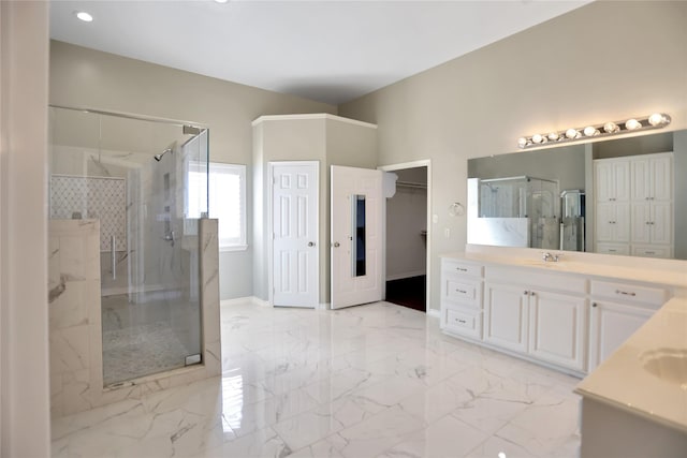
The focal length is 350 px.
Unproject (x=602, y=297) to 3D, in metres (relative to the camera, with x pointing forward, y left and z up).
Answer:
(2.59, -1.91, -0.51)

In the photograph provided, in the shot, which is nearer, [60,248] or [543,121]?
[60,248]

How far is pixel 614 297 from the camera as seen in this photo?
2537 mm

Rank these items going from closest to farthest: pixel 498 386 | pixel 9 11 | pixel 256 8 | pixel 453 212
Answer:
pixel 9 11, pixel 498 386, pixel 256 8, pixel 453 212

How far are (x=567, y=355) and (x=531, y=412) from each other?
0.74 meters

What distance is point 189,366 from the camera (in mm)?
2773

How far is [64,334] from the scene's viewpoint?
2.26 metres

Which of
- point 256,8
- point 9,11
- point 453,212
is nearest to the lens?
point 9,11

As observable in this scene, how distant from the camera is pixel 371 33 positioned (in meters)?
3.69

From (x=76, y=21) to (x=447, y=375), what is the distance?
477cm

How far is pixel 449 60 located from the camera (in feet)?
14.0

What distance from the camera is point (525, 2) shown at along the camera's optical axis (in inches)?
123

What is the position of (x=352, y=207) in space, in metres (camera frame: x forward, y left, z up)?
(4.99, -0.13, 0.30)

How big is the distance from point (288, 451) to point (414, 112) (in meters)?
4.14

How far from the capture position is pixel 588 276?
105 inches

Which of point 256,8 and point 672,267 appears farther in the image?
point 256,8

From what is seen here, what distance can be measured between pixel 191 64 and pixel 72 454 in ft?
13.7

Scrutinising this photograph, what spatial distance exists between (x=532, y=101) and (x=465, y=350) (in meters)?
2.58

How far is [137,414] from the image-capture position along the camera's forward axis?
2281 mm

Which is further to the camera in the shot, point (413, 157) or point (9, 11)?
point (413, 157)

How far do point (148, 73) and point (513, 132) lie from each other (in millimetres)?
4373

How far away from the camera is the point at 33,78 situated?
0.48m

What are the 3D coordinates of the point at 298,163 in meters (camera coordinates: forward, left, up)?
(4.80, 0.61, 0.89)
